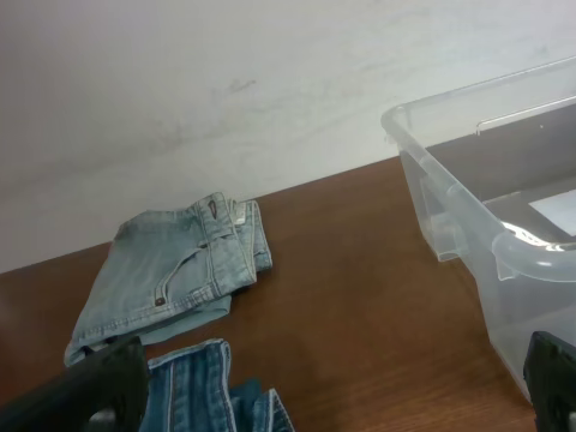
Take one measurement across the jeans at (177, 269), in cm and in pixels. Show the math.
Actual span ≈ 19.8 cm
Edges: (90, 293), (267, 246)
Span in the image = sqrt((267 - 90)^2 + (293 - 246)^2) = 183 px
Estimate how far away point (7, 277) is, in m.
0.615
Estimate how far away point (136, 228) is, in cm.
53.5
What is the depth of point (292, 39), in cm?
53.9
